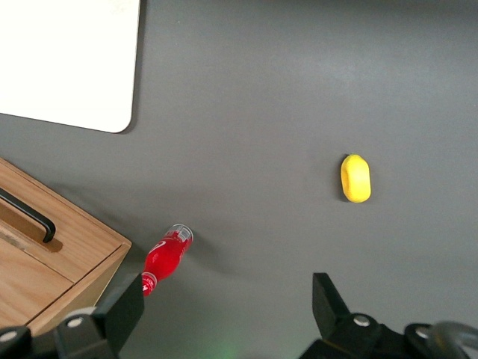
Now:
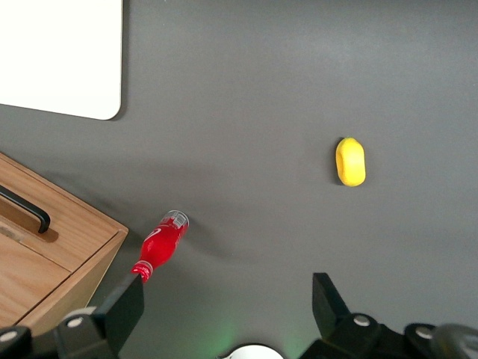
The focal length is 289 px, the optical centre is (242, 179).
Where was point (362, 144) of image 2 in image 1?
[367, 161]
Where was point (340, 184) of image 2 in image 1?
[346, 200]
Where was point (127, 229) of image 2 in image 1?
[130, 242]
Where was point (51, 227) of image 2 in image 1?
[55, 237]
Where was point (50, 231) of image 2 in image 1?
[54, 241]
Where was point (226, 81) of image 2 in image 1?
[235, 98]
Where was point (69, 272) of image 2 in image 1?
[71, 283]
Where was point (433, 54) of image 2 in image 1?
[434, 76]
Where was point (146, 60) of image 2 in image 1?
[158, 76]
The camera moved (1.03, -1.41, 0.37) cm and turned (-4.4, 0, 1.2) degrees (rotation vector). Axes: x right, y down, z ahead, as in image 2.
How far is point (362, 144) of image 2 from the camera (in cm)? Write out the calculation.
In image 1: (367, 161)
Lens distortion: small
Corrected for the turn = (367, 161) rotated by (4.4, 0, -1.2) degrees = (367, 136)
Parallax in y = 136 − 144 = -8 px, too small to triangulate
Estimated depth ≈ 51.2 cm
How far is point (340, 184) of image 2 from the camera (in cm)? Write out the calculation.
In image 1: (346, 200)
Lens distortion: small
Corrected for the turn = (346, 200) rotated by (4.4, 0, -1.2) degrees = (346, 176)
Parallax in y = 176 − 184 = -8 px, too small to triangulate
Estimated depth ≈ 53.7 cm
